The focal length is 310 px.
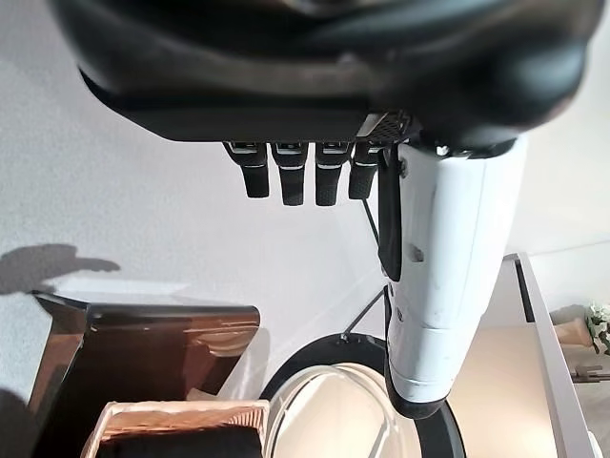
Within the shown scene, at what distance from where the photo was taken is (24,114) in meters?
0.658

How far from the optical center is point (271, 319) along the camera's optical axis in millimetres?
1047

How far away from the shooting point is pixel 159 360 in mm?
448

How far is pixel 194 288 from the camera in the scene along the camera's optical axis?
862mm

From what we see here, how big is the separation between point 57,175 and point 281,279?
71.5cm

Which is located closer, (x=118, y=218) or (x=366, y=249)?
(x=118, y=218)

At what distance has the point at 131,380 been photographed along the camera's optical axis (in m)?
0.433

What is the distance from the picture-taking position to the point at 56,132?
0.696m

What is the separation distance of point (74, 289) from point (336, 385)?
0.587m

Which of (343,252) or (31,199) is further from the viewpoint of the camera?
(343,252)

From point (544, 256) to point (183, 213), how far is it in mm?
1393

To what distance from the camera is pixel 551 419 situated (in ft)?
1.795

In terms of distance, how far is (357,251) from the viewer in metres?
1.643

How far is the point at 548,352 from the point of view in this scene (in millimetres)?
707

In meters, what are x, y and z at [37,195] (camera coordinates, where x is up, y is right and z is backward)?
(0.062, -0.587, -0.646)

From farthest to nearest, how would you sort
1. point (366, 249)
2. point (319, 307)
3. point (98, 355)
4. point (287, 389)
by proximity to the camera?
1. point (366, 249)
2. point (319, 307)
3. point (287, 389)
4. point (98, 355)

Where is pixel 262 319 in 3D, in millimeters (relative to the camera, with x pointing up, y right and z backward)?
(-317, -169, -1017)

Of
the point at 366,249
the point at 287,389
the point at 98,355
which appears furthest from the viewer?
the point at 366,249

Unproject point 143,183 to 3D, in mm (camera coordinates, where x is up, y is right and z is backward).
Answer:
(109, -458, -823)

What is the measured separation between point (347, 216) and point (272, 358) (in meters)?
0.858

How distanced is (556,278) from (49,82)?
184.0 cm

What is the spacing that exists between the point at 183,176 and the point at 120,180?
0.176 meters

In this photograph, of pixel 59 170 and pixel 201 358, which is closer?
pixel 201 358
